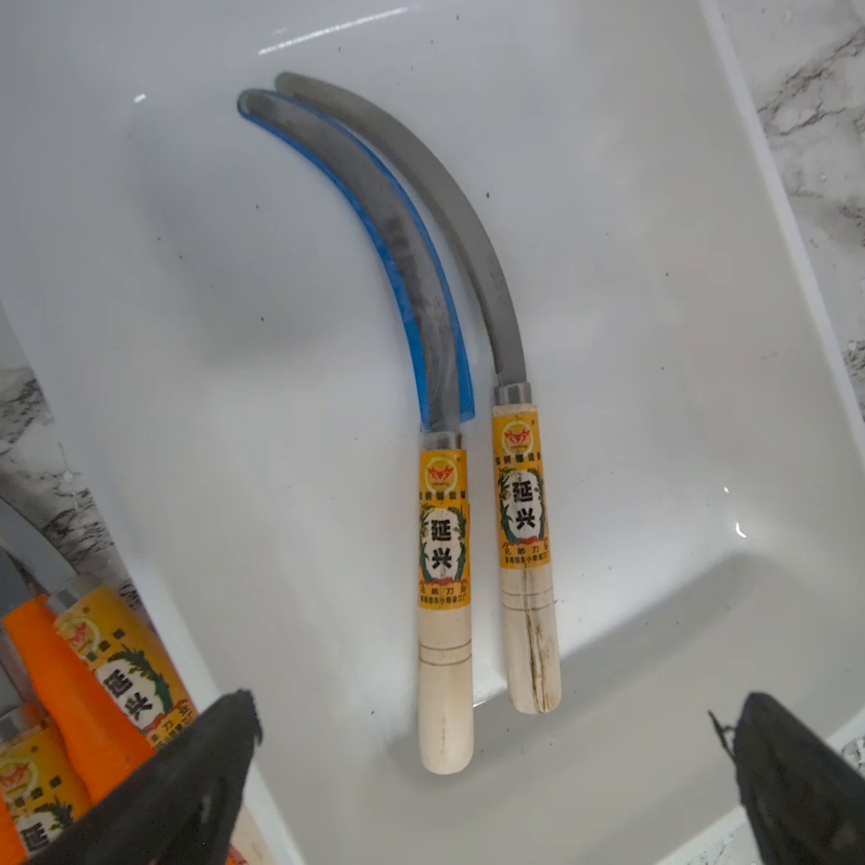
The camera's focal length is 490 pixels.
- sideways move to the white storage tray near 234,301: left by 11 centimeters
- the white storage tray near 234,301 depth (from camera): 21 centimeters
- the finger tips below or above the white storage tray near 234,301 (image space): below
